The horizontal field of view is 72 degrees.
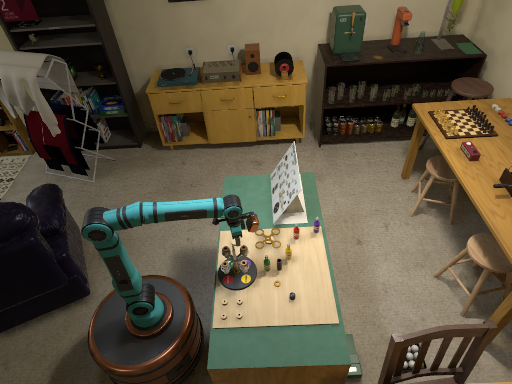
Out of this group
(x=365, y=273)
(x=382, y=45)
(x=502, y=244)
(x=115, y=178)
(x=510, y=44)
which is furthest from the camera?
(x=115, y=178)

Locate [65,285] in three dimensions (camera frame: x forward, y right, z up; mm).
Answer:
(2406, -1292, -634)

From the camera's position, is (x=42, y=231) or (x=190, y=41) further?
(x=190, y=41)

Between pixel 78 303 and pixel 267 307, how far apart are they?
168.1 cm

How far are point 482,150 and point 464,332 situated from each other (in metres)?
1.494

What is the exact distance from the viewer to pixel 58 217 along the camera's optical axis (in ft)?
7.937

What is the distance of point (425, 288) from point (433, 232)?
549 mm

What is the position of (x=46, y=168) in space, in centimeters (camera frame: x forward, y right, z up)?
(371.2, -219.2, 24.6)

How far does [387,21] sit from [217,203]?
2.874m

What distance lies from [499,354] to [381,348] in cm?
69.6

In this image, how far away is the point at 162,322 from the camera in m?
1.922

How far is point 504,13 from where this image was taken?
2979 millimetres

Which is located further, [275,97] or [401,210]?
[275,97]

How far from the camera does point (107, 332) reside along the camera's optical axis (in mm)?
1951

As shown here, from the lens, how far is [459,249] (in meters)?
2.720

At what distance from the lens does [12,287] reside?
2.194m

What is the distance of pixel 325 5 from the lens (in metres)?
3.257

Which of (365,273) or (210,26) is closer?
(365,273)

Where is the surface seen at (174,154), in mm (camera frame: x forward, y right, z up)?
(3823, -878, 404)

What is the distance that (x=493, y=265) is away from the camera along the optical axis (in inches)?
82.37

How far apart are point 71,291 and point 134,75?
2.276m

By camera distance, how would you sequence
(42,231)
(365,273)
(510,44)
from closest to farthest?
(42,231) < (365,273) < (510,44)

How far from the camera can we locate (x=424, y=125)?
268.8cm
